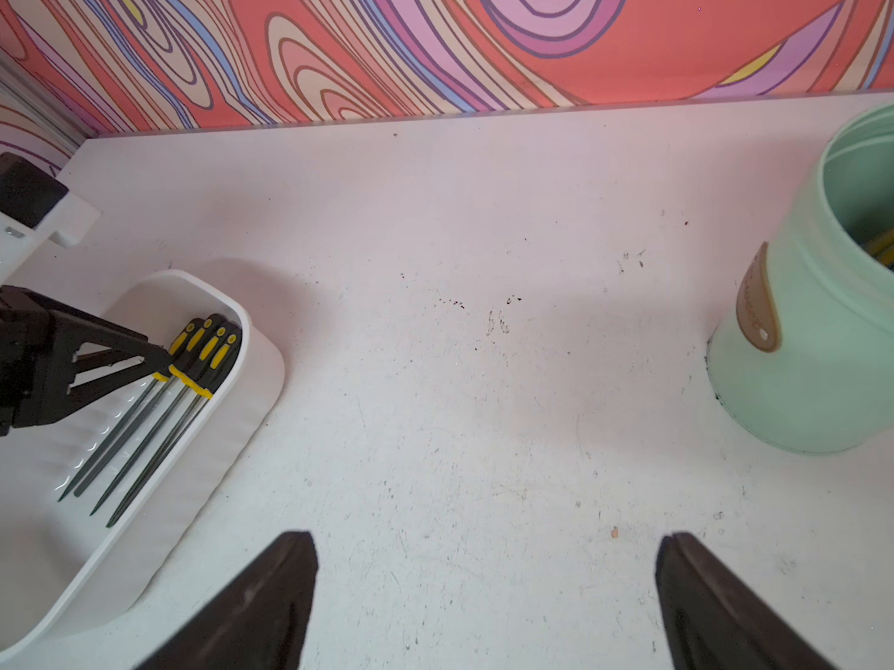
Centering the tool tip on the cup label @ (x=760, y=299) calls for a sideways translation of 13.3 centimetres to the right.
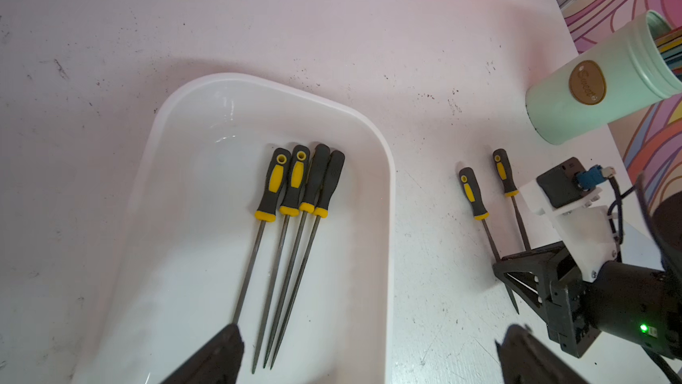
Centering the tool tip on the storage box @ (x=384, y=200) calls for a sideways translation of 1.1 centimetres to the right.
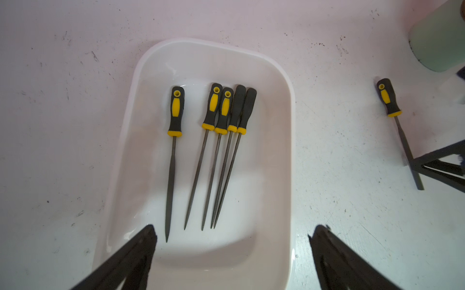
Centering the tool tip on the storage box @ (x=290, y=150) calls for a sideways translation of 6.1 centimetres to the right.
